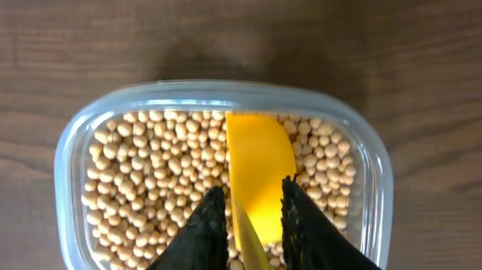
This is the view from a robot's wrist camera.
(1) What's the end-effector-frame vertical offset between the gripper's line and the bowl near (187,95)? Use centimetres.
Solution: up: 2.1cm
